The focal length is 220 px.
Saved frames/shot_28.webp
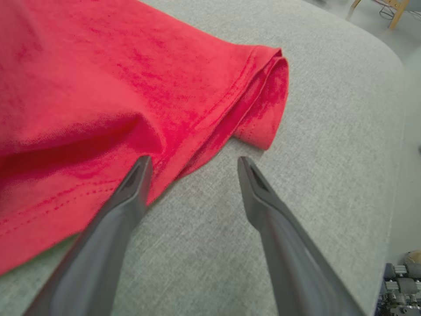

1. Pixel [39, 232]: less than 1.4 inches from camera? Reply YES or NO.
NO
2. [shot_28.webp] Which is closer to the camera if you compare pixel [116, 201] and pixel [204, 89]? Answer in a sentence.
Depth-wise, of pixel [116, 201] and pixel [204, 89], the nearer is pixel [116, 201].
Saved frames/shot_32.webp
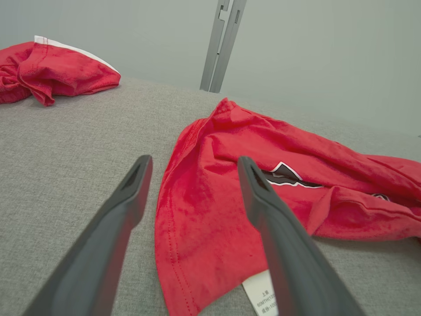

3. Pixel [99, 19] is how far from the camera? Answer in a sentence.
Measured from the camera, pixel [99, 19] is 23.3 inches away.
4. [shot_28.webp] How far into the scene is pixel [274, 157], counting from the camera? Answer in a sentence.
Pixel [274, 157] lies at roughly 5.6 inches from the camera.
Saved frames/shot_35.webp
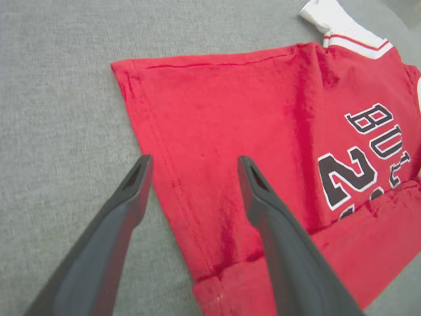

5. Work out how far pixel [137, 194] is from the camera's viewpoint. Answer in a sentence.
The z-distance from the camera to pixel [137, 194] is 3.1 inches.
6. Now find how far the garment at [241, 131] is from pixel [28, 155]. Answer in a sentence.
Between pixel [28, 155] and the garment at [241, 131], the distance is 6.0 inches.
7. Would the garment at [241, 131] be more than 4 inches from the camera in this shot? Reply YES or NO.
YES
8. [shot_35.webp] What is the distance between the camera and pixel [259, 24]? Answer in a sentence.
The camera is separated from pixel [259, 24] by 9.6 inches.
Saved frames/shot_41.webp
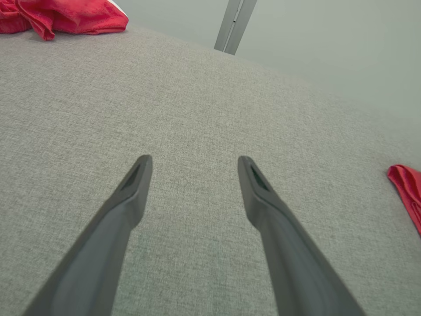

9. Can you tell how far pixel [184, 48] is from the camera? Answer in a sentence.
In this image, the depth of pixel [184, 48] is roughly 13.4 inches.
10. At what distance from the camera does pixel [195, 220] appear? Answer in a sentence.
The distance between the lens and pixel [195, 220] is 6.2 inches.
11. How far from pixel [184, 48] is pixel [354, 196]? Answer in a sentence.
Measured in 3D, the distance from pixel [354, 196] to pixel [184, 48] is 12.1 inches.
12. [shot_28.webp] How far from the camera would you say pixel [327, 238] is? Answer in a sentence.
From where the picture was taken, pixel [327, 238] is about 4.9 inches away.
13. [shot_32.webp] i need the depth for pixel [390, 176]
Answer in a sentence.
The camera sees pixel [390, 176] at a depth of 9.6 inches.
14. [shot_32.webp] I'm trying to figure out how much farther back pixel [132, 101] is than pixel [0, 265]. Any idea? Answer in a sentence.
Depth-wise, pixel [132, 101] exceeds pixel [0, 265] by 7.5 inches.
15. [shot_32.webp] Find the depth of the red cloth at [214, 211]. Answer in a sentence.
The camera is separated from the red cloth at [214, 211] by 7.3 inches.
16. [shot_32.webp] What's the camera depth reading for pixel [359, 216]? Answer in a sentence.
From the lens, pixel [359, 216] is about 8.2 inches away.
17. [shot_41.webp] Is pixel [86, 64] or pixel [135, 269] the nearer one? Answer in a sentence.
Looking at pixel [86, 64] and pixel [135, 269], what sits nearer the lens is pixel [135, 269].
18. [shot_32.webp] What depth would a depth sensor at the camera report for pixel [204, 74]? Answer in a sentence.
The depth at pixel [204, 74] is 28.8 inches.
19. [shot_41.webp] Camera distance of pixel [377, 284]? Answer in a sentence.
The depth of pixel [377, 284] is 6.9 inches.
